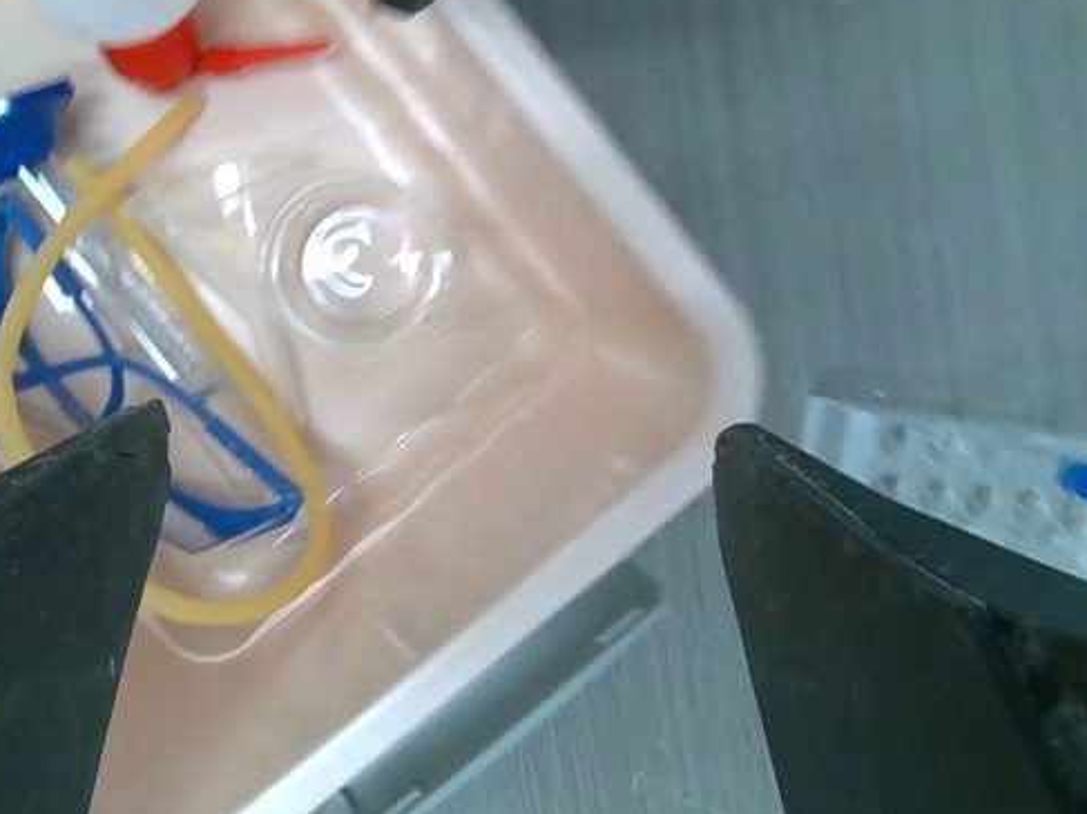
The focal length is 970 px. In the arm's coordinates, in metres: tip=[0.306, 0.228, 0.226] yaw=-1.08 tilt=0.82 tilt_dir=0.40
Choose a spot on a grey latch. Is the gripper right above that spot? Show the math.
Grey latch: at (532, 681)
Where the gripper would land: (390, 337)
Error right in the image ≈ 0.055 m
Error up in the image ≈ -0.134 m
Image right, in the arm's axes = (cos(yaw), sin(yaw)) = (cos(-1.08), sin(-1.08)) = (0.471, -0.882)
Image up, in the arm's axes = (-sin(yaw), cos(yaw)) = (0.882, 0.471)
Move = error right · image right + error up · image up = 0.055 · (0.471, -0.882) + (-0.134) · (0.882, 0.471) = (-0.092, -0.112) m
Goal = tip + move = (0.306, 0.228) + (-0.092, -0.112) = (0.214, 0.116) m
Length of the move = √((-0.092)² + (-0.112)²) = 0.145 m
Lined up (within 0.02 m)? 0.145 ≥ 0.02, so no
